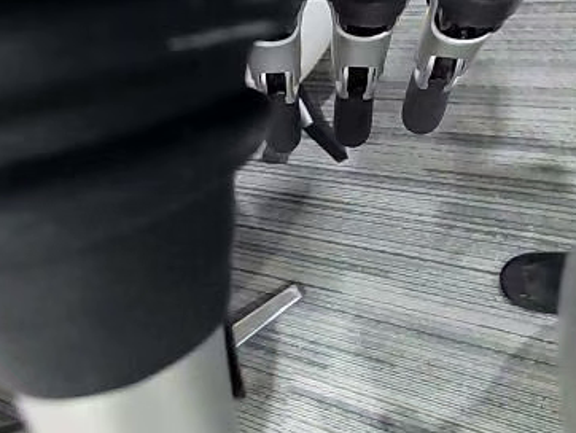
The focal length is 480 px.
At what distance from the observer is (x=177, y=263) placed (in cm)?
6.6

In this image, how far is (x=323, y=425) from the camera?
625mm

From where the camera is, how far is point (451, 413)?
55.6 centimetres

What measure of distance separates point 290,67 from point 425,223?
473 mm

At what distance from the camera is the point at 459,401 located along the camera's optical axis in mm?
552

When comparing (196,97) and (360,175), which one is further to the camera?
(360,175)

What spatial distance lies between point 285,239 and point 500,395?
0.313 metres

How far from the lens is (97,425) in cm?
7.2

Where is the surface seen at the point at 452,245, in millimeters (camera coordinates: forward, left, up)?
(559, -193, -34)

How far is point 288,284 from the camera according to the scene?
2.147 feet

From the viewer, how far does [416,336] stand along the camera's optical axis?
22.69 inches

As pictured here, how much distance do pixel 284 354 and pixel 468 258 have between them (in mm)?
270

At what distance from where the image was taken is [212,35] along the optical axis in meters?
0.054

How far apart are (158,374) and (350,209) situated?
0.556m

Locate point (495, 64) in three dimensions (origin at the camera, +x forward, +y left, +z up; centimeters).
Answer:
(54.1, -24.4, 17.9)

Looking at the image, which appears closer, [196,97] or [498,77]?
[196,97]

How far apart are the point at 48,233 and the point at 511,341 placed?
22.12 inches

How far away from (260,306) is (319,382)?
0.121m

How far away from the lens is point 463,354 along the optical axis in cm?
55.1

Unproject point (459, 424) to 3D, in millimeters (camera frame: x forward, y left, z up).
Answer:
(552, -191, -231)

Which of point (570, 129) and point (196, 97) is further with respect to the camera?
point (570, 129)
